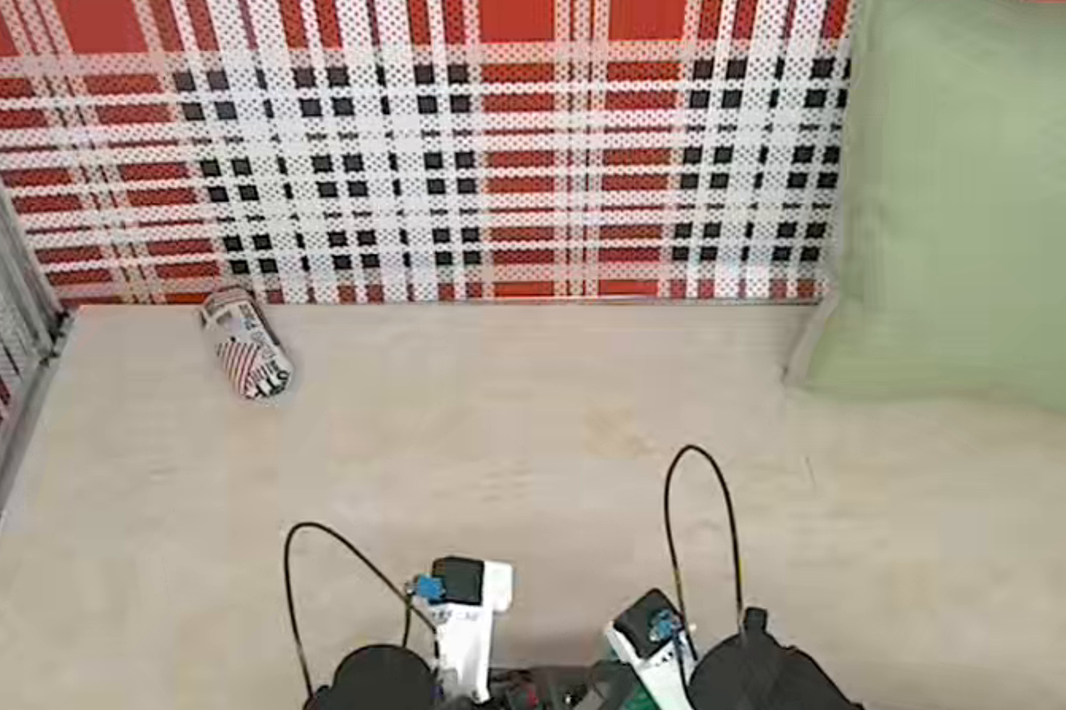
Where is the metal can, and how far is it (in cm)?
(239, 327), 118.5 cm
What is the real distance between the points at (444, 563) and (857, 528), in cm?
47.1
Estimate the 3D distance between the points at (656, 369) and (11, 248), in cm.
66.2
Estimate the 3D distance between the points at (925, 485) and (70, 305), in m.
0.92
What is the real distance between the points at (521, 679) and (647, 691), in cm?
7.9
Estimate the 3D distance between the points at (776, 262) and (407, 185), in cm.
40.7
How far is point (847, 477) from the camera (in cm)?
110.1
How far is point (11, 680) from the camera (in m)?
0.98
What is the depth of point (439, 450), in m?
1.14
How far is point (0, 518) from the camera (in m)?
1.10
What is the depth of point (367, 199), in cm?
118.3
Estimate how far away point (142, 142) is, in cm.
112.0
